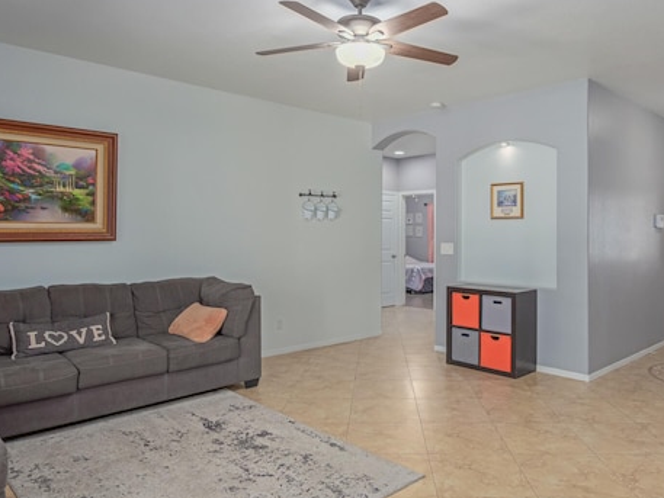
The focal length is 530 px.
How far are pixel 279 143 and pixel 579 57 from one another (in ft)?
10.1

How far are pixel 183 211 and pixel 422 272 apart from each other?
6493 mm

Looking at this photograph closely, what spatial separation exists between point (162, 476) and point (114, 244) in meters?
2.31

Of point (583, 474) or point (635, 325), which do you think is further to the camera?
point (635, 325)

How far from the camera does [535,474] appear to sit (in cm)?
290

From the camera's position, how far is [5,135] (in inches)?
162

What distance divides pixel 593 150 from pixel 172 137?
12.5ft

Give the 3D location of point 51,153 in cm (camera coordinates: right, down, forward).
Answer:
(-218, -76, 434)

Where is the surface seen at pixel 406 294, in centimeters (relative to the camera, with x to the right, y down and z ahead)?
(146, 87, 1034)

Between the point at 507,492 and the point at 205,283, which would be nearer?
the point at 507,492

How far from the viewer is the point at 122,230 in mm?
4740

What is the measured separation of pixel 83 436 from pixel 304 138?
357 centimetres

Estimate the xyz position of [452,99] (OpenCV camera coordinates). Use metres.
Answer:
(1.23, -1.53, 5.30)

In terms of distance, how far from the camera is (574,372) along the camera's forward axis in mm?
4648

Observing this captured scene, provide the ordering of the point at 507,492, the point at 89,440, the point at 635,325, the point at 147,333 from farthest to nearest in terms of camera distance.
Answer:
the point at 635,325
the point at 147,333
the point at 89,440
the point at 507,492

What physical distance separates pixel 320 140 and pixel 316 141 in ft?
0.23

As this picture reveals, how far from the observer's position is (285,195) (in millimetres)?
5763

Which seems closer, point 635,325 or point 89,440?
point 89,440

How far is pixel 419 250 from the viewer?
40.2 ft

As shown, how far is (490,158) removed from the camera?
17.6 feet

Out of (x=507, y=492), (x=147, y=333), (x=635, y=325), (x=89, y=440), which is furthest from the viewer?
(x=635, y=325)

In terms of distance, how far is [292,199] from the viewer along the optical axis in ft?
19.1

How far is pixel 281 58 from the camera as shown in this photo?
416 cm
